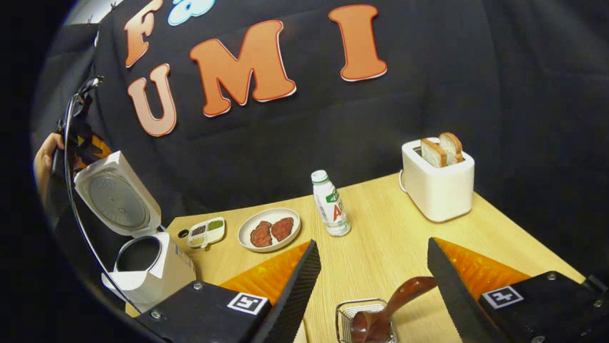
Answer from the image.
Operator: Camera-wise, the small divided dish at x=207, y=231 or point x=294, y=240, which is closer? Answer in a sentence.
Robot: Pretty sure it's point x=294, y=240.
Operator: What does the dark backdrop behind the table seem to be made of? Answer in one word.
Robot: Fabric
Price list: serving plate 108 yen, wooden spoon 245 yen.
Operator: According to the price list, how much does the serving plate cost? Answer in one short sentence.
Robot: The serving plate costs 108 yen.
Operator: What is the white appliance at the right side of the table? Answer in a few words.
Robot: A toaster holding bread
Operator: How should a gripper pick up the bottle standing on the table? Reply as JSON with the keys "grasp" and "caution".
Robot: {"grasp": "close the jaws around the sides of the body", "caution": "keep it upright and don't squeeze too hard"}
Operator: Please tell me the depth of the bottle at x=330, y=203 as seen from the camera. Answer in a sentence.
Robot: It's about 519 mm away.
